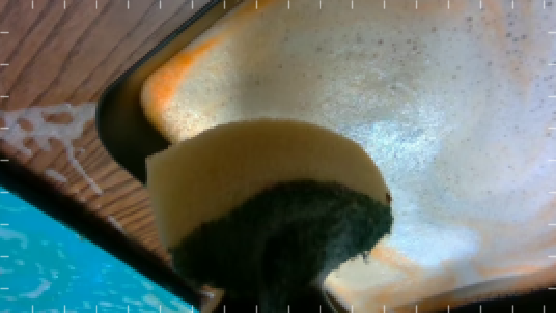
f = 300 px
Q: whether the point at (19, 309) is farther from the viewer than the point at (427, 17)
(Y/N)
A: Y
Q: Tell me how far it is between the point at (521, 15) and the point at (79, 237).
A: About 10.8 inches.
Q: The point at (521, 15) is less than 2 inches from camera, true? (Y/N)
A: N
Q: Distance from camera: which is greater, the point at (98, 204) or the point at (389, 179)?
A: The point at (98, 204) is more distant.
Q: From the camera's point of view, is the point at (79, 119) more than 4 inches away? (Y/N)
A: Y
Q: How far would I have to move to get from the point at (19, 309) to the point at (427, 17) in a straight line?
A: 15.5 inches or so.
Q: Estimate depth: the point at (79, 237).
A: 8.1 inches from the camera.
